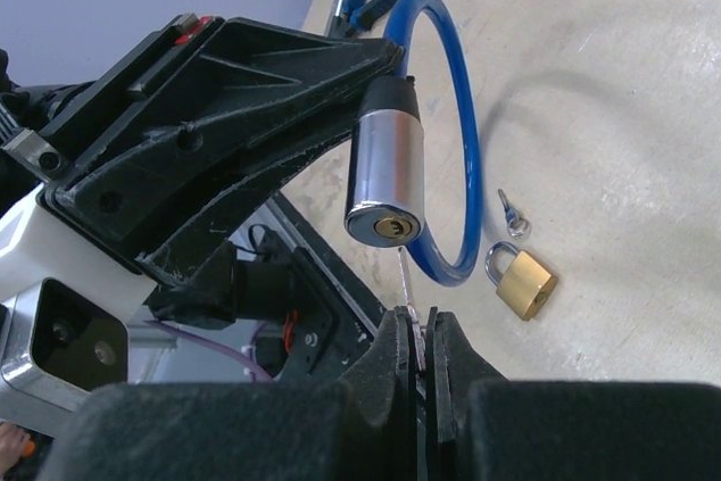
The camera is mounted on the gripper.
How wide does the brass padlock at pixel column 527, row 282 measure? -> 3.6 centimeters
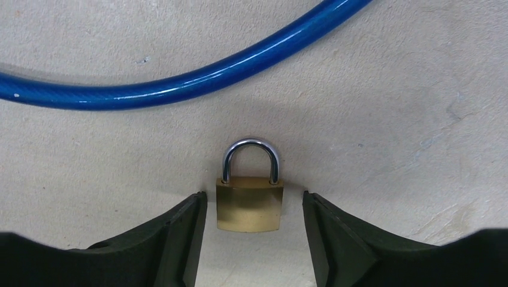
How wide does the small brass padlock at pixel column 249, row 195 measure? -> 3.6 centimeters
